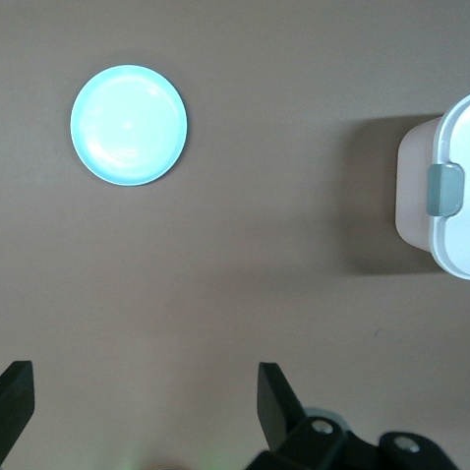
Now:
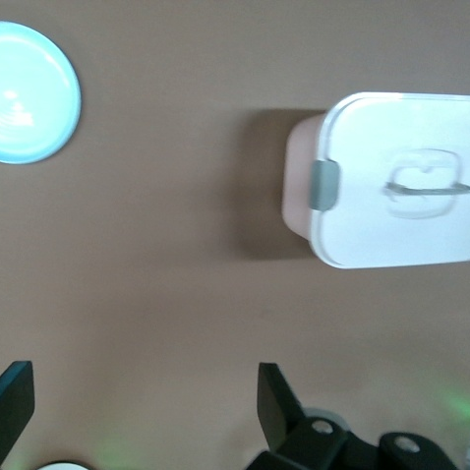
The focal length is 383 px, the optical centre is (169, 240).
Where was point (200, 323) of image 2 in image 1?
[307, 340]
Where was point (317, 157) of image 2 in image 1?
[434, 162]
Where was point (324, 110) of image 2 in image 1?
[441, 113]
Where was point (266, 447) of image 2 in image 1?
on the gripper
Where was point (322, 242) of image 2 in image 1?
[445, 250]
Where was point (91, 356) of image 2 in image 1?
[198, 367]
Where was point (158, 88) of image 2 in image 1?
[260, 109]
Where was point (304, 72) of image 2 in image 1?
[414, 77]
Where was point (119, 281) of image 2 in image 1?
[225, 294]
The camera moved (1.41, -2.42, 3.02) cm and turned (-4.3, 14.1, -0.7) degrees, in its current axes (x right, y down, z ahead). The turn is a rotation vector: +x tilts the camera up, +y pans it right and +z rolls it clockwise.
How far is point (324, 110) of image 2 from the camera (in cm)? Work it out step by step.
Same point in image 1: (441, 113)
Lens distortion: small
Without the rotation = (441, 113) rotated by (4.3, -14.1, 0.7) degrees = (324, 101)
Parallax in y = 101 - 110 = -9 px, too small to triangulate
Estimated depth: about 63.6 cm
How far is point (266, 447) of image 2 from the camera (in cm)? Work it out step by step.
Same point in image 1: it moves with the camera, so can't triangulate
Estimated depth: about 78.1 cm
